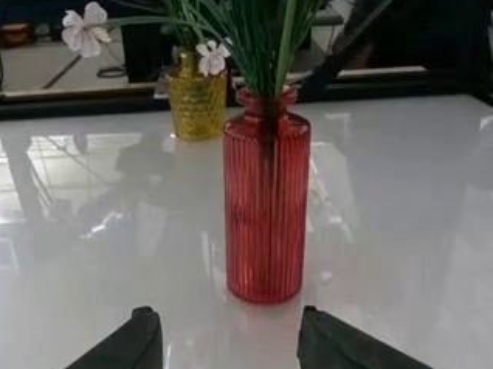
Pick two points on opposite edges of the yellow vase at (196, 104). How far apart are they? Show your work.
Physical size: about 9.4 cm
Edges: (196, 55), (196, 138)
Size in the image = 138 - 55 = 83 px
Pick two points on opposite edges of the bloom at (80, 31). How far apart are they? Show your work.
Physical size: about 2.9 cm
Edges: (62, 34), (105, 27)
Size in the image = sqrt((105 - 62)^2 + (34 - 27)^2) = 44 px
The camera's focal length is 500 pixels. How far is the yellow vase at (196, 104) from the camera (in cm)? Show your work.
Depth = focal length * physical size / size in the image = 500 * 9.4 / 83 = 56.6 cm
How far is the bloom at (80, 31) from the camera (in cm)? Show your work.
Depth = focal length * physical size / size in the image = 500 * 2.9 / 44 = 33.0 cm
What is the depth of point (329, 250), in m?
0.383
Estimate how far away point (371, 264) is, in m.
0.363
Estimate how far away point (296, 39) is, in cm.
26.3
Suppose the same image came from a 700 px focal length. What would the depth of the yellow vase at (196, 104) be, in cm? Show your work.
Depth = focal length * physical size / size in the image = 700 * 9.4 / 83 = 79.3 cm
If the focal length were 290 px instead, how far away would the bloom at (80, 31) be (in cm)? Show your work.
Depth = focal length * physical size / size in the image = 290 * 2.9 / 44 = 19.1 cm
